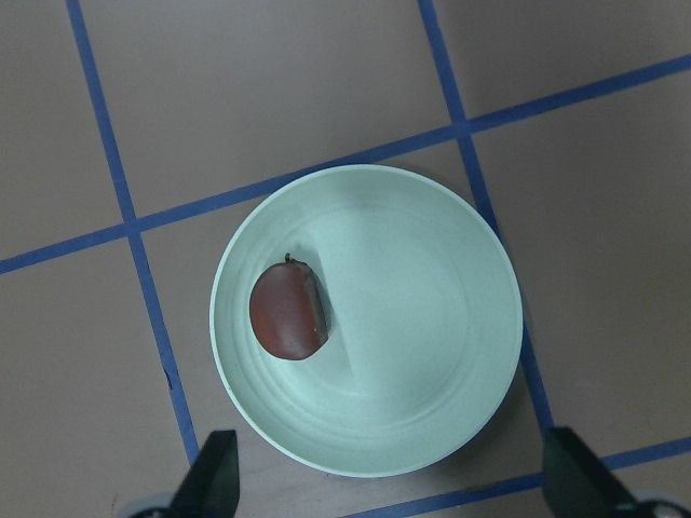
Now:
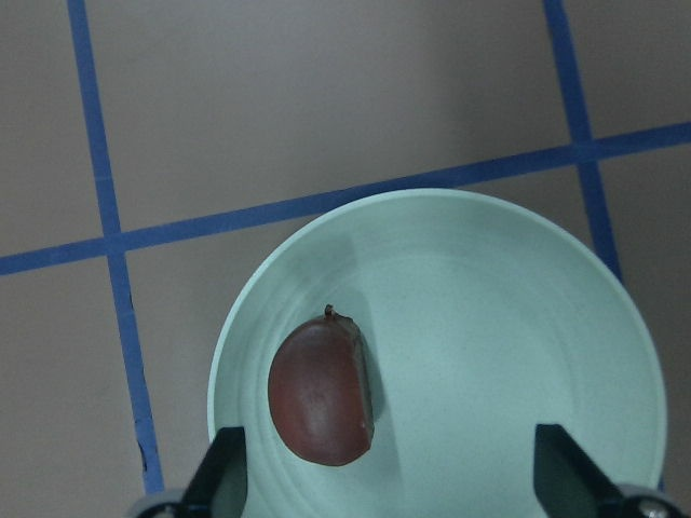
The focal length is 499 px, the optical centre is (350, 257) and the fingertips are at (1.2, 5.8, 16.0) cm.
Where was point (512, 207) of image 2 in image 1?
[406, 173]
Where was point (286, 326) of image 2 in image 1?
[260, 272]
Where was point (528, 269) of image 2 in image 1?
[426, 216]
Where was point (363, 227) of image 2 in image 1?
[307, 197]
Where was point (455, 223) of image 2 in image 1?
[372, 189]
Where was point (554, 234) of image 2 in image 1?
[439, 191]
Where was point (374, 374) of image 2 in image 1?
[325, 300]
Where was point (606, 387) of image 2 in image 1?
[486, 293]
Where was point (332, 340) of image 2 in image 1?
[289, 275]
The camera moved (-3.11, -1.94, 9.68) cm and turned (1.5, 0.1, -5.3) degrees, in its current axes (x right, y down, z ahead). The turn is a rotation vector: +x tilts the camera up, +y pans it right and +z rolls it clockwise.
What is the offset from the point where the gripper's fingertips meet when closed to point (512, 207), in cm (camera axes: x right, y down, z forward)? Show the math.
Match in image 1: (406, 173)
Lens distortion: small
With the camera's turn undone = (406, 173) rotated by (-1.5, -0.1, 5.3) degrees = (412, 192)
Parallax in x = 412 - 512 = -100 px
Pixels from centre = 412 - 350 = 62 px
Depth = (focal length * move right - pixels from centre * move ahead) / parallax = (499 * (-3.11) - 62 * 9.68) / (-100) = (-1551.89 - 600.16) / (-100) = -2152.05 / (-100) = 21.5 cm
Right of the camera = (x - centre x) * depth / focal length = (512 - 350) * 21.5 / 499 = 7.0 cm
Down from the camera = (y - centre y) * depth / focal length = (207 - 257) * 21.5 / 499 = -2.2 cm
Offset = (right, down, depth) - fingertips = (7.0, -2.2, 21.5) - (1.2, 5.8, 16.0) = (5.8, -8.0, 5.5) cm
Would the fingertips close on that exact spot? no
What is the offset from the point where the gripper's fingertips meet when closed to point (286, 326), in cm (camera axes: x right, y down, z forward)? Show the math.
Match in image 1: (260, 272)
Lens distortion: small
With the camera's turn undone = (260, 272) rotated by (-1.5, -0.1, 5.3) degrees = (257, 277)
Parallax in y = 277 - 326 = -49 px
Pixels from centre = 277 - 257 = 20 px
Depth = (focal length * move down - pixels from centre * move ahead) / parallax = (499 * (-1.94) - 20 * 9.68) / (-49) = (-968.06 - 193.6) / (-49) = -1161.66 / (-49) = 23.7 cm
Right of the camera = (x - centre x) * depth / focal length = (286 - 350) * 23.7 / 499 = -3.0 cm
Down from the camera = (y - centre y) * depth / focal length = (326 - 257) * 23.7 / 499 = 3.3 cm
Offset = (right, down, depth) - fingertips = (-3.0, 3.3, 23.7) - (1.2, 5.8, 16.0) = (-4.2, -2.5, 7.7) cm
Would the fingertips close on that exact spot? no
